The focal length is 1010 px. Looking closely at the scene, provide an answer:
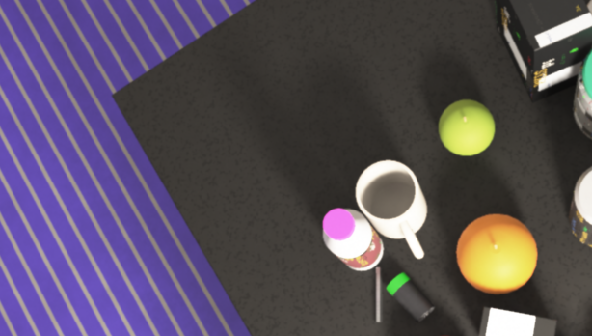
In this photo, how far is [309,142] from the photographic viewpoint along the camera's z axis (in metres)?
1.168

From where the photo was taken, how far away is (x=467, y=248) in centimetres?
103.2

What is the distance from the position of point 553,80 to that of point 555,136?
2.74 inches

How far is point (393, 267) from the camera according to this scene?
3.647ft

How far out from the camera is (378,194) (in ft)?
3.711

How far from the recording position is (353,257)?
1.032 metres

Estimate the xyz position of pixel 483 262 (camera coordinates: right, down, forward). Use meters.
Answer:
(0.191, 0.096, 1.019)

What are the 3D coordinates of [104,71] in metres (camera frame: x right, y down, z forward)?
(-0.362, -0.182, 1.925)

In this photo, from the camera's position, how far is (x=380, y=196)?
1130mm

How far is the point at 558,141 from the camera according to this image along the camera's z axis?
43.54 inches

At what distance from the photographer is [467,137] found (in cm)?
107.6

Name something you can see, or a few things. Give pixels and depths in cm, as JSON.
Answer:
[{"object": "battery", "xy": [410, 297], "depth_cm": 107.4}, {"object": "mug", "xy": [391, 200], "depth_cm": 112.6}]
